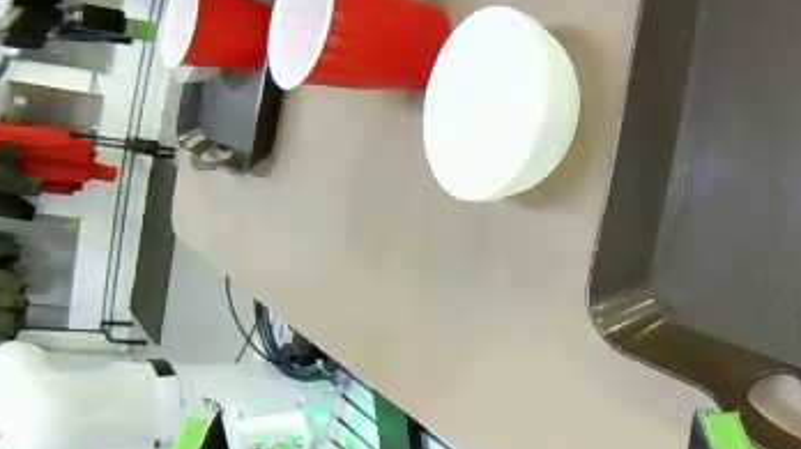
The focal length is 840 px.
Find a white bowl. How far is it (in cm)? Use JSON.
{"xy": [500, 113], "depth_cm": 45.2}
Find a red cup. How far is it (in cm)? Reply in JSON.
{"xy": [348, 28], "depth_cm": 52.7}
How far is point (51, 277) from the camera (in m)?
4.072
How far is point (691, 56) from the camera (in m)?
0.403
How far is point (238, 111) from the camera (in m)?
0.922
